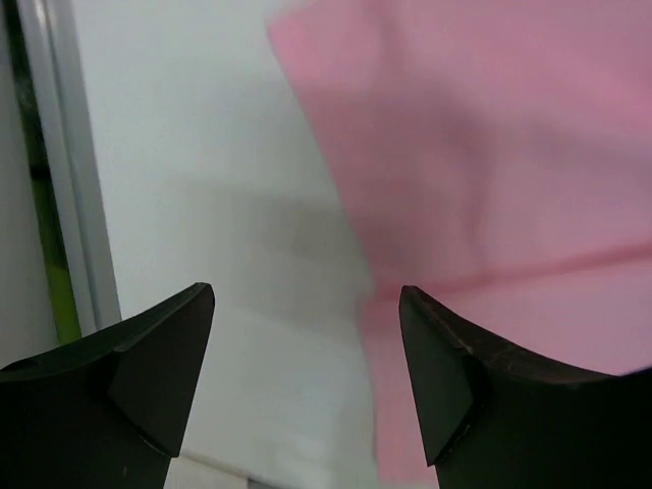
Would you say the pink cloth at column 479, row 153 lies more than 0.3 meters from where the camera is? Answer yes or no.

no

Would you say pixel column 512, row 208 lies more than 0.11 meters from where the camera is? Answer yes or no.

yes

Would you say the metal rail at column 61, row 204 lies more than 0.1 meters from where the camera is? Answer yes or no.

yes

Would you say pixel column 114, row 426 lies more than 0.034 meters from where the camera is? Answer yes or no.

yes

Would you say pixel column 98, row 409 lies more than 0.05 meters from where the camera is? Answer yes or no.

yes

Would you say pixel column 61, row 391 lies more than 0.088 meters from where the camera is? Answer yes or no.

no

